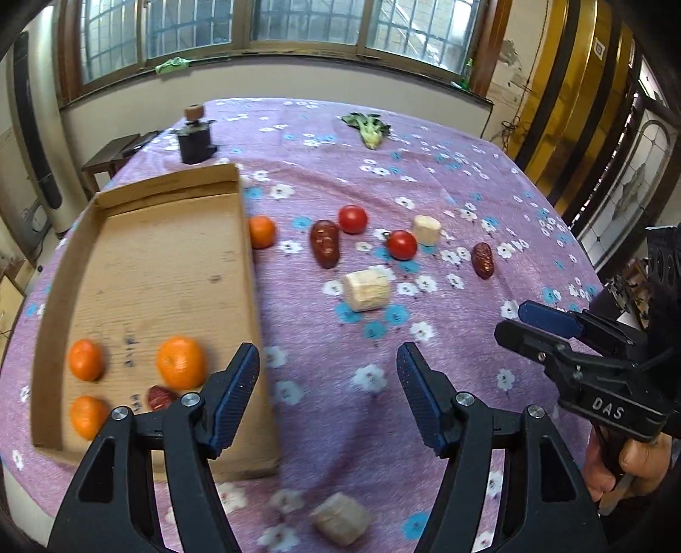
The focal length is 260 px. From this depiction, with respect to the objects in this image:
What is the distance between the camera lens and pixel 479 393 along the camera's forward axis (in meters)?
0.180

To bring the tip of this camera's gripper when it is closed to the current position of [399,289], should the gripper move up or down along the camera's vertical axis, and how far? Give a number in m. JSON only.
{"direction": "up", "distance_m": 0.026}

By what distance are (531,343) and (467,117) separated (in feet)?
5.044

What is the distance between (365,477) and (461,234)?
293 millimetres

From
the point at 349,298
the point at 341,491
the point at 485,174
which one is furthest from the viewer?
the point at 485,174

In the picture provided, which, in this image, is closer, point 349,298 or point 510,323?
point 510,323

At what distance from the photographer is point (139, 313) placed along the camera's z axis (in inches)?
7.24

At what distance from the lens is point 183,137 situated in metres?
0.312

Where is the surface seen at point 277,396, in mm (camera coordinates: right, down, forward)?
(-35, 81, 166)

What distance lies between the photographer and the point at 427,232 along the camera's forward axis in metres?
0.273

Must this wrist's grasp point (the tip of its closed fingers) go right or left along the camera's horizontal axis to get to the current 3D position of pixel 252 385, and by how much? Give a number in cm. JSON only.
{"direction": "left", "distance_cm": 3.2}

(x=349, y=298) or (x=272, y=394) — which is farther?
(x=349, y=298)

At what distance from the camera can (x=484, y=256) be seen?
259mm

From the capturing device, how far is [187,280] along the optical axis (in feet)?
0.699

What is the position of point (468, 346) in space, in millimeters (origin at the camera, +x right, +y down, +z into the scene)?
(128, 61, 208)

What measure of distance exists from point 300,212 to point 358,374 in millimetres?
189

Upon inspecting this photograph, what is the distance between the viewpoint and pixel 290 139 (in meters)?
0.421

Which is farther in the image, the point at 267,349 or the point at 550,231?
the point at 550,231

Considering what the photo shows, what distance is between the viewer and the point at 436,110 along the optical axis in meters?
1.116

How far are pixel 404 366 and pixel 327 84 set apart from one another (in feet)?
4.543

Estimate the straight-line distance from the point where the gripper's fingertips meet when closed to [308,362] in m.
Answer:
0.063

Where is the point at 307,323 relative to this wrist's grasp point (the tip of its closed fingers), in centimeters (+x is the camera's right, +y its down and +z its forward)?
(-1.6, 0.0, 7.6)

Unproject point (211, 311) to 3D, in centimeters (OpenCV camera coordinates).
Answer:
(-9.4, 2.6, 19.8)

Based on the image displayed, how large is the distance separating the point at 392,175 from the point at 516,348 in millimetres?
320

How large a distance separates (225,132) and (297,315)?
425 mm

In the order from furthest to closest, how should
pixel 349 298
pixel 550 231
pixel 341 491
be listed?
1. pixel 550 231
2. pixel 349 298
3. pixel 341 491

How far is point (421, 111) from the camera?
3.725 feet
